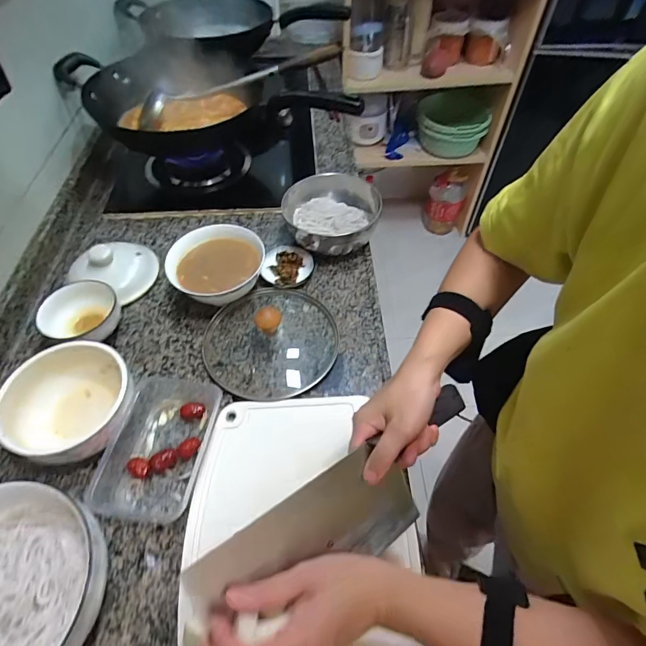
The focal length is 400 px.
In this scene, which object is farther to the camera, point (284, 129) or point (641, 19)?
point (641, 19)

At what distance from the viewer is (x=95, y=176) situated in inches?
40.66

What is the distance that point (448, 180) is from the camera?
176.9cm

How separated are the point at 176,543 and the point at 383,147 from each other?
1652 mm

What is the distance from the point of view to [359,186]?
2.477 feet

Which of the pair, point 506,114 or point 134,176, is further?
point 506,114

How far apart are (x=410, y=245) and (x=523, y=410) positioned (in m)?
1.566

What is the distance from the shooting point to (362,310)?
26.30 inches

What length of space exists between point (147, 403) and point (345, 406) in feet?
0.920

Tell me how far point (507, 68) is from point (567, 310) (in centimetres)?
142.8

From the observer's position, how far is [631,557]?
256 mm

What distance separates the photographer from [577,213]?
0.297m

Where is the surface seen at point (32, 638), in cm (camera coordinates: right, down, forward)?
(-27.1, 29.4, 37.7)

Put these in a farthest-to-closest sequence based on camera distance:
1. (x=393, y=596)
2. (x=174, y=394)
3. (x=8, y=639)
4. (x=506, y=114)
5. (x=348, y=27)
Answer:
1. (x=506, y=114)
2. (x=348, y=27)
3. (x=174, y=394)
4. (x=8, y=639)
5. (x=393, y=596)

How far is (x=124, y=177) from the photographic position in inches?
41.38

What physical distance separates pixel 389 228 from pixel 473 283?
1.450 m

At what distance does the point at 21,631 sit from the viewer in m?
0.383

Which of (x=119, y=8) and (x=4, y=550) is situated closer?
(x=4, y=550)

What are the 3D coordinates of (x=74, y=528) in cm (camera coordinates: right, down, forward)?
(-26.2, 21.7, 42.6)

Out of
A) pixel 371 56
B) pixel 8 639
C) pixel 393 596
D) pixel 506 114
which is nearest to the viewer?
pixel 393 596

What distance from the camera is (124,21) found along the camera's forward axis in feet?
3.687

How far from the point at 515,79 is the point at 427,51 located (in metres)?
0.329

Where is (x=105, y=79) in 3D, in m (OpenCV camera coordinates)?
(-0.453, -0.507, 0.841)
